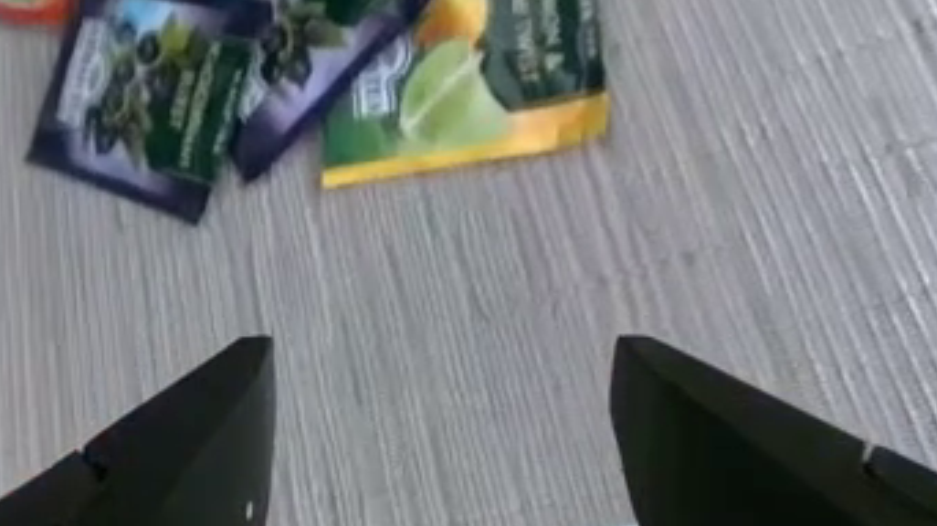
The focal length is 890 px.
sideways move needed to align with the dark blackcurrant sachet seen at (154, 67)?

left by 7.5 centimetres

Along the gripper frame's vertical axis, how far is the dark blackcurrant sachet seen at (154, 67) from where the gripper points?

up by 0.7 centimetres

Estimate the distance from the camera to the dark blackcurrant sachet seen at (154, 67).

around 26.0 centimetres

